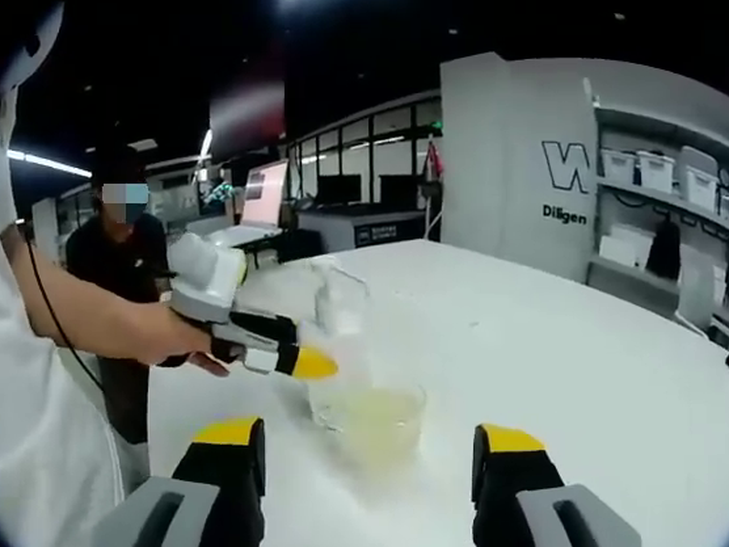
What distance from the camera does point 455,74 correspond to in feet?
7.78

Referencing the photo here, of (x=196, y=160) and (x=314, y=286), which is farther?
(x=196, y=160)

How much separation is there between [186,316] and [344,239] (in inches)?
97.59

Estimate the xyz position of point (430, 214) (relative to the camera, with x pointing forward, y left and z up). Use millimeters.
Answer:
(2992, -739, 667)

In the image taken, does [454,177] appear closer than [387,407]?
No

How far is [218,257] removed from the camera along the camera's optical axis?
22.9cm

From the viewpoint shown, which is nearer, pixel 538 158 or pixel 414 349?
pixel 414 349

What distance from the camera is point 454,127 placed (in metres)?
2.60

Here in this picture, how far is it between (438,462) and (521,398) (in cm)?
17.1

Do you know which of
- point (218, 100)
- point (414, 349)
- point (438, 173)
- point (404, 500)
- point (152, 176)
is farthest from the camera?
point (152, 176)

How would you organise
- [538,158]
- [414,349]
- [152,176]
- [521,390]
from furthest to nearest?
[152,176] → [538,158] → [414,349] → [521,390]

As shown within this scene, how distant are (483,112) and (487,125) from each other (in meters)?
0.15

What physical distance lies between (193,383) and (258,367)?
0.753 ft

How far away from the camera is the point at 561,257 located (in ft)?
6.81

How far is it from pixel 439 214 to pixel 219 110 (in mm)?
2563

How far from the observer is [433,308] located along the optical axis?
0.63 metres

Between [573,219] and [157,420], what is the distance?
2812 mm

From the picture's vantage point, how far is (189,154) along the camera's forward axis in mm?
3831

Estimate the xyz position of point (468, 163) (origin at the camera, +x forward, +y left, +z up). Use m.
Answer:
(2.591, -1.084, 1.167)

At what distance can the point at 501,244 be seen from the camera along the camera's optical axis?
8.408 feet

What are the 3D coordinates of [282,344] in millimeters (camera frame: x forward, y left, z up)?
(258, 81, -69)

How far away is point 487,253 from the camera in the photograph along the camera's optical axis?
8.823 ft

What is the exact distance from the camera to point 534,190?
2.17 m
